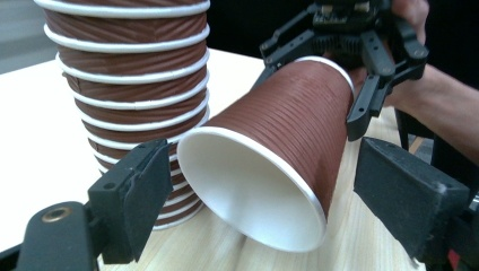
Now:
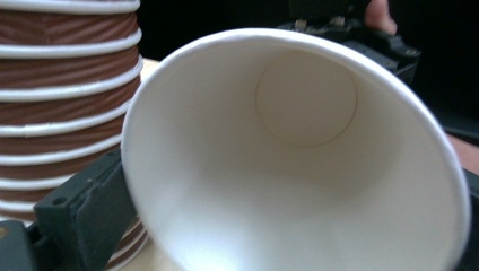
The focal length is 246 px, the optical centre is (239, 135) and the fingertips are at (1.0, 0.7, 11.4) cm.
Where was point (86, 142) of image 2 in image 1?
[171, 116]
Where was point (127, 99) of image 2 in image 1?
[198, 83]
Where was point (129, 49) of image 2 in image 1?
[201, 42]
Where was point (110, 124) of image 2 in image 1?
[187, 102]
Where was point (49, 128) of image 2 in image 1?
[150, 103]
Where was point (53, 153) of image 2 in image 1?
[150, 123]
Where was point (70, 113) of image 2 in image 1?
[163, 93]
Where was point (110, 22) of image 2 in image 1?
[192, 21]
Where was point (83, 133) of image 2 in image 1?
[170, 108]
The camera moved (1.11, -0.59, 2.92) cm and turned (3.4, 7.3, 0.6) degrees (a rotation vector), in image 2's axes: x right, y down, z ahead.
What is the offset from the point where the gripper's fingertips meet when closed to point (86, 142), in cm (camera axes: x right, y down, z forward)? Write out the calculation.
Match in image 1: (171, 116)
Lens distortion: small
Corrected for the turn = (171, 116) rotated by (-3.4, -7.3, -0.6) degrees = (136, 131)
Disparity in x = 136 - 86 = 50 px
Pixels from centre = 136 - 239 = -103 px
Depth = (focal length * move right - pixels from centre * move ahead) / disparity = (246 * 1.11 - (-103) * 2.92) / 50 = (273.06 - (-300.76)) / 50 = 573.82 / 50 = 11.5 cm
Right of the camera = (x - centre x) * depth / focal length = (86 - 239) * 11.5 / 246 = -7.2 cm
Down from the camera = (y - centre y) * depth / focal length = (142 - 135) * 11.5 / 246 = 0.3 cm
Offset = (right, down, depth) - fingertips = (-7.2, 0.3, 11.5) - (1.0, 0.7, 11.4) = (-8.2, -0.4, 0.1) cm
Between the fingers? no
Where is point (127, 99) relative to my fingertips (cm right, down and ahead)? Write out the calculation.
Match in image 1: (198, 83)
Lens distortion: small
Corrected for the turn = (198, 83) rotated by (-3.4, -7.3, -0.6) degrees = (165, 97)
Disparity in x = 165 - 127 = 38 px
Pixels from centre = 165 - 239 = -74 px
Depth = (focal length * move right - pixels from centre * move ahead) / disparity = (246 * 1.11 - (-74) * 2.92) / 38 = (273.06 - (-216.08)) / 38 = 489.14 / 38 = 12.9 cm
Right of the camera = (x - centre x) * depth / focal length = (127 - 239) * 12.9 / 246 = -5.9 cm
Down from the camera = (y - centre y) * depth / focal length = (99 - 135) * 12.9 / 246 = -1.9 cm
Offset = (right, down, depth) - fingertips = (-5.9, -1.9, 12.9) - (1.0, 0.7, 11.4) = (-6.9, -2.6, 1.5) cm
Between the fingers? no
